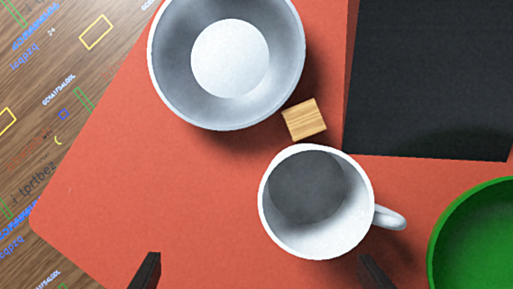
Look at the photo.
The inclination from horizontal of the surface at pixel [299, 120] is 0 deg.
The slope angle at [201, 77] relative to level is 1 deg.
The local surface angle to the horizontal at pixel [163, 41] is 52 deg.
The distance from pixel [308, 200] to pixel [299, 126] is 8 cm.
